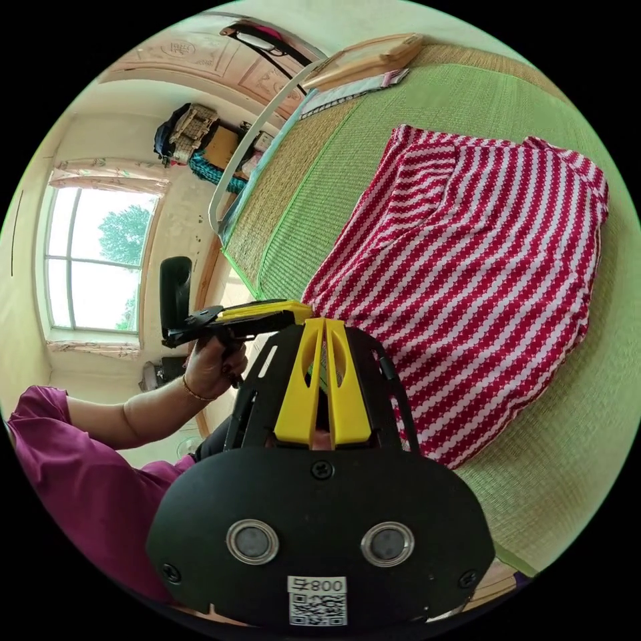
**Next, the distance between the spot at column 464, row 414 and the spot at column 475, row 302. Report lengths in millimetres. No need to be exact. Number only.**
94

**Could you work out the distance between the spot at column 451, row 269 and the spot at column 405, row 316? Report lengths in millimetres. No need to be exact. Number only.**
63

**How much is the distance from the spot at column 318, row 228 to the spot at column 209, row 192? Report lengths in millimetres. No need to be exact. Number only.**
2746

**Estimate how far from the lens the spot at column 463, row 413 is. Report lengths in millimetres. No need to be exact. Number only.**
118

**Identify the one closer to the camera: the spot at column 464, row 414 or the spot at column 318, row 228.**
spot at column 464, row 414

